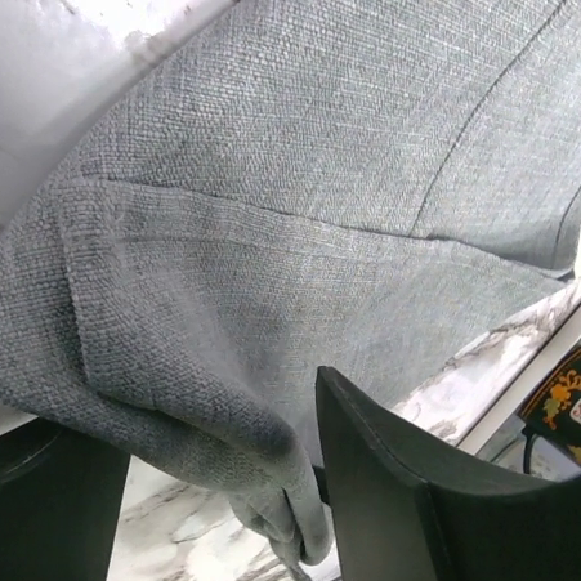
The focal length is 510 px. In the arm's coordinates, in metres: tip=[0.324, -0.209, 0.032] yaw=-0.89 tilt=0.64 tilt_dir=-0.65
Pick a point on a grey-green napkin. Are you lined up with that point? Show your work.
Grey-green napkin: pixel (321, 193)
Where the gripper would land if lowered vertically: (225, 378)
Gap right in the image ≈ 0.042 m
Gap up in the image ≈ 0.042 m
Image right, in the arm's axes = (cos(yaw), sin(yaw)) = (cos(-0.89), sin(-0.89)) = (0.629, -0.777)
Image up, in the arm's axes = (-sin(yaw), cos(yaw)) = (0.777, 0.629)
Move = gap right × image right + gap up × image up = 0.042 × (0.629, -0.777) + 0.042 × (0.777, 0.629) = (0.059, -0.006) m
Target = tip + move = (0.324, -0.209) + (0.059, -0.006) = (0.383, -0.215) m
Distance to move = √(0.059² + (-0.006)²) = 0.059 m
Lined up (within 0.02 m)? 0.059 ≥ 0.02, so no
